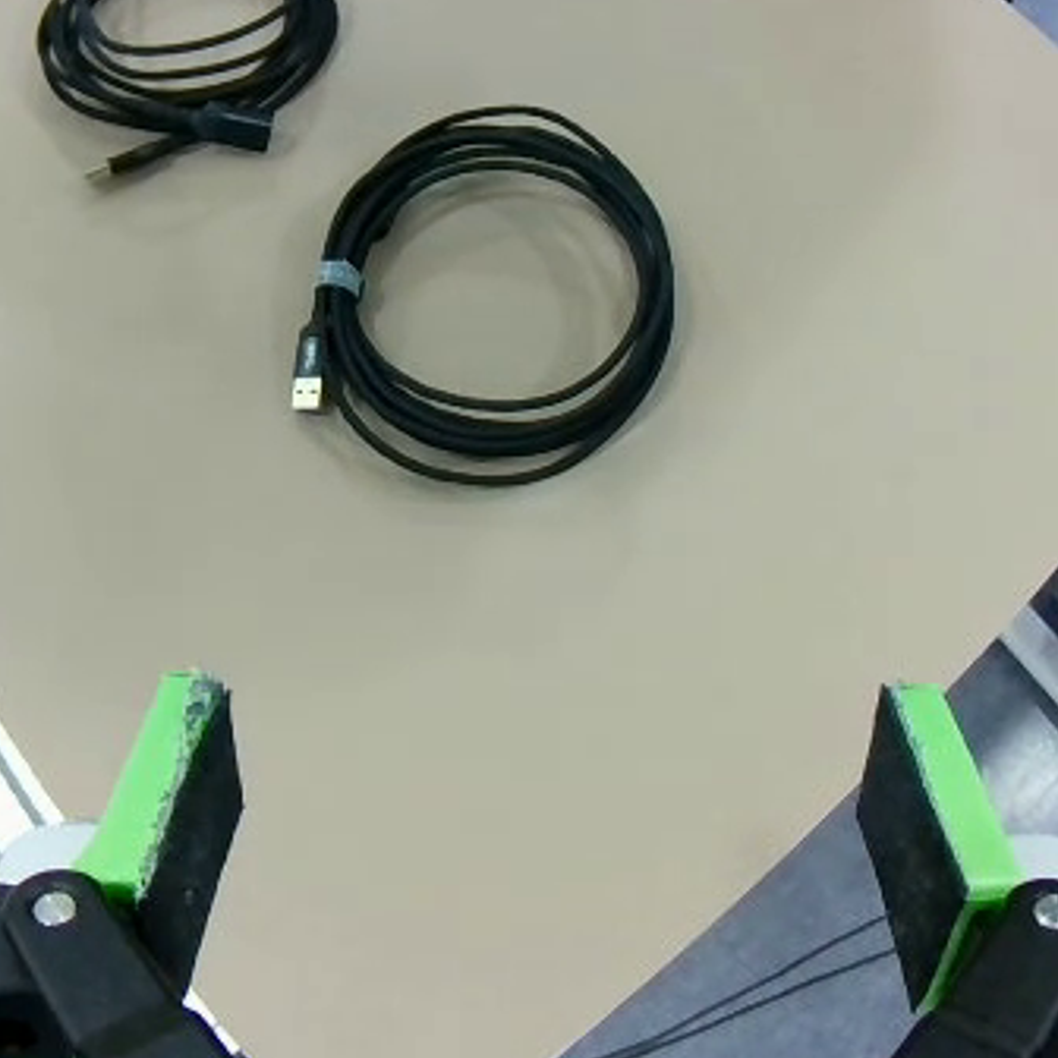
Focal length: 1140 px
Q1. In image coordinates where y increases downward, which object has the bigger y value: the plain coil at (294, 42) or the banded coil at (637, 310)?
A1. the banded coil

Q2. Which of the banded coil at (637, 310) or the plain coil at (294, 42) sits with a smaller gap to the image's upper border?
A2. the plain coil

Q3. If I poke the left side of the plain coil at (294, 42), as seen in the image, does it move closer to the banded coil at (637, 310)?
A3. yes

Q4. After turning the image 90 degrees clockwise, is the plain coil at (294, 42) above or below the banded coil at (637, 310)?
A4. above

